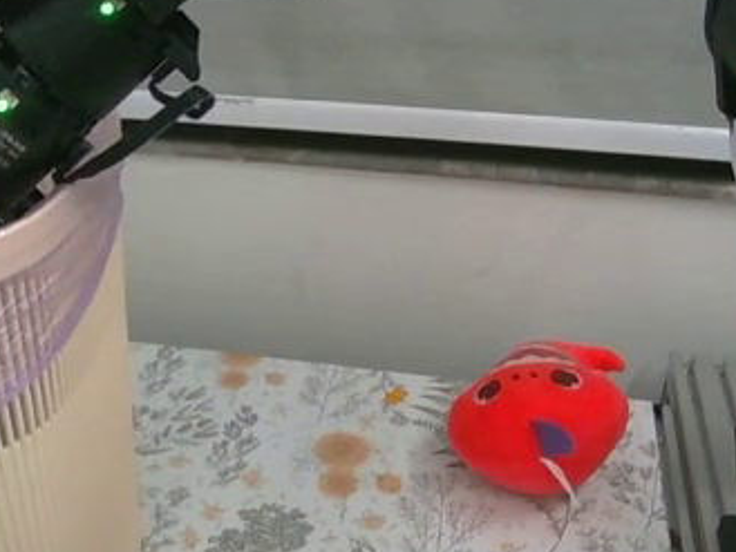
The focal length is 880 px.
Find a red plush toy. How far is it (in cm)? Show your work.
Position in the image: (542, 421)
Opposite edges: (450, 413), (627, 423)
Span in pixels = √((627 − 450)² + (423 − 413)²) = 177 px
Actual span ≈ 12.8 cm
Depth = focal length × actual span ÷ span in pixels = 880 × 12.8 ÷ 177 = 63.6 cm
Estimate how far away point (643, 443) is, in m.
0.728
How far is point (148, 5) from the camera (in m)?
0.330
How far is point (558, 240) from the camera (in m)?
0.858
